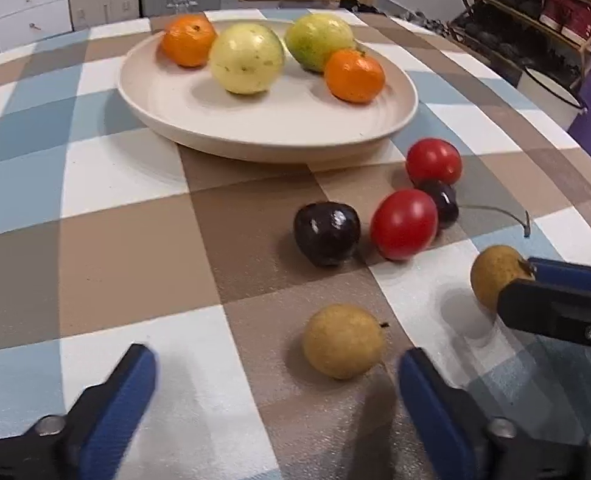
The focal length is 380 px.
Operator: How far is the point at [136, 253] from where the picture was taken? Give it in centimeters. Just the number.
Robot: 19.1
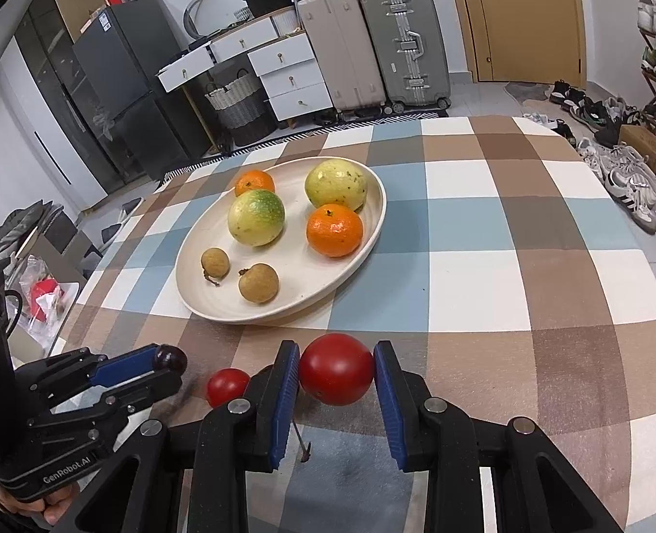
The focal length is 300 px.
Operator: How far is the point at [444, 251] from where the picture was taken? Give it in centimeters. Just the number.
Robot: 24.0
